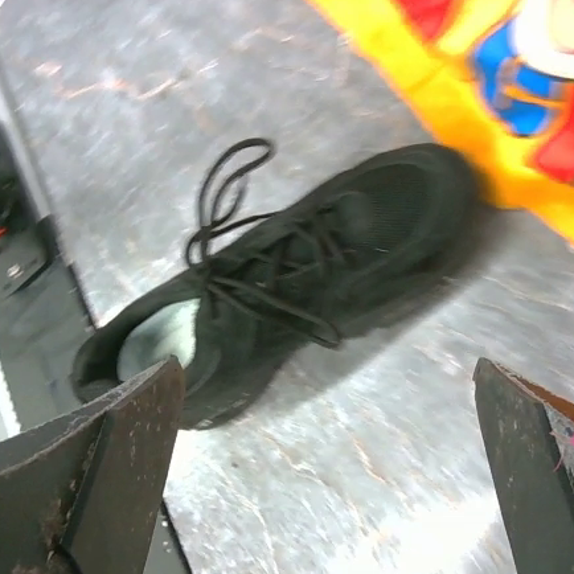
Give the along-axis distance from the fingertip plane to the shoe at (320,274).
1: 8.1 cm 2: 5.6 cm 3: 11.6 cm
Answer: 3: 11.6 cm
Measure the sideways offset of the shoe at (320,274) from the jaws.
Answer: Left 0.5 cm
